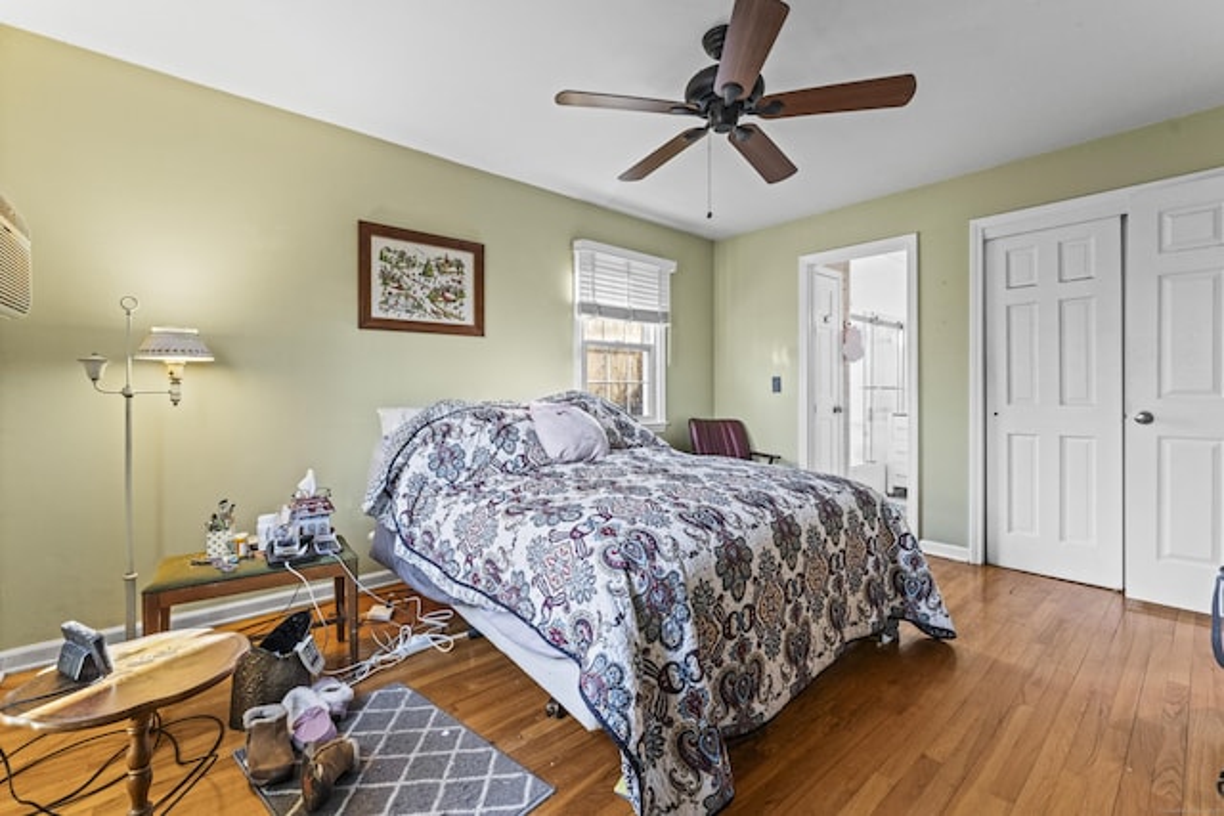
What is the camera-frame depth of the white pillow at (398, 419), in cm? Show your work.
Edge pixels: (378, 416), (422, 409)
Real size across the view ≈ 24.3 cm
Apparent size = √((422 - 378)² + (416 - 409)²) = 45 px
Focal length ≈ 570 px
Depth = focal length · real size / apparent size = 570 · 24.3 / 45 = 307.8 cm
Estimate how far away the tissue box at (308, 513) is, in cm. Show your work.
Edge pixels: (289, 515), (332, 515)
Real size across the view ≈ 18.3 cm
Apparent size = 332 - 289 = 43 px
Depth = focal length · real size / apparent size = 570 · 18.3 / 43 = 242.6 cm
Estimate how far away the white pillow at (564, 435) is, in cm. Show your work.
Edge pixels: (534, 432), (606, 432)
Real size across the view ≈ 36.0 cm
Apparent size = 606 - 534 = 72 px
Depth = focal length · real size / apparent size = 570 · 36.0 / 72 = 285.0 cm
